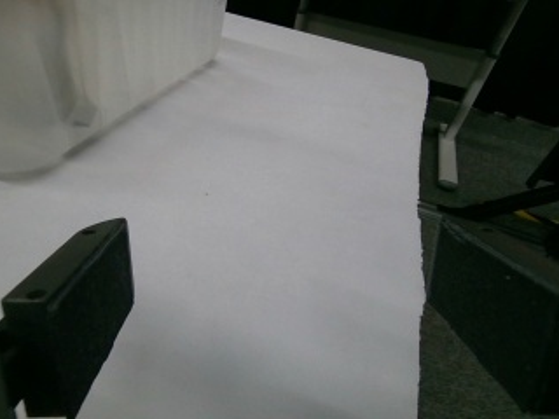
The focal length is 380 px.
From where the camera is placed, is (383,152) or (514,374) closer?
(514,374)

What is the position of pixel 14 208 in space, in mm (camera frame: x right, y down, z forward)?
(-118, 0, 159)

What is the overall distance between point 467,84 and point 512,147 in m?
0.450

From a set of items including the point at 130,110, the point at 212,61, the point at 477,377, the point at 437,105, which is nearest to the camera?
the point at 130,110

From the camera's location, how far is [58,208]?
6.48 inches

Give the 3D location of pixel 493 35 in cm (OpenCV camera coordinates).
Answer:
(84.2, -68.8, 156.9)

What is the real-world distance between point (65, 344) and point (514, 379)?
8.2 centimetres

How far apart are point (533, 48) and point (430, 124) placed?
529 millimetres

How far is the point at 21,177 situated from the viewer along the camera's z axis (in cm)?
17.5

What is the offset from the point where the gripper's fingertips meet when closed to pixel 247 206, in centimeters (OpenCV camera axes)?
(-1.6, -0.8, 7.6)

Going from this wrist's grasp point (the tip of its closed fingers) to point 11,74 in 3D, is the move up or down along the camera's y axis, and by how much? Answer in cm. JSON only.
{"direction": "up", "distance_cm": 6.0}

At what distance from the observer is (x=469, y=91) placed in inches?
64.82

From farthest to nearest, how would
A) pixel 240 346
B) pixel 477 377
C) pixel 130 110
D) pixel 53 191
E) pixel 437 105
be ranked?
pixel 437 105 > pixel 477 377 > pixel 130 110 > pixel 53 191 > pixel 240 346

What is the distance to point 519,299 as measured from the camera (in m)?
0.073

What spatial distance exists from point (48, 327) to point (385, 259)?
147 millimetres

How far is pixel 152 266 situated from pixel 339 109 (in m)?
0.198

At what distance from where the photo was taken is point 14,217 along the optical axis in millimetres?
156

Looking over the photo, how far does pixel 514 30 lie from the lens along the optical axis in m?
1.785

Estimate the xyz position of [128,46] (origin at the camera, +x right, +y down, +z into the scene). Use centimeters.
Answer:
(-8.2, -8.9, 19.9)

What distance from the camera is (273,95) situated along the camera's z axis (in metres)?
0.291

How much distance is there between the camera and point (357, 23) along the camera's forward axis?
1.668 m

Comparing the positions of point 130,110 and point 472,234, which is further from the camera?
point 130,110

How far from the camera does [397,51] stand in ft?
5.555

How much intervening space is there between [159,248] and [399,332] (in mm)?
101

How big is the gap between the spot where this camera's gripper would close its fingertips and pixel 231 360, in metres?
0.049

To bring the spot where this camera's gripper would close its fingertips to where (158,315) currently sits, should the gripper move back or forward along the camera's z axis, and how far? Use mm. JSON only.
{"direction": "forward", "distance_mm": 22}

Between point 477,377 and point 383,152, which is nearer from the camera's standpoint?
point 383,152
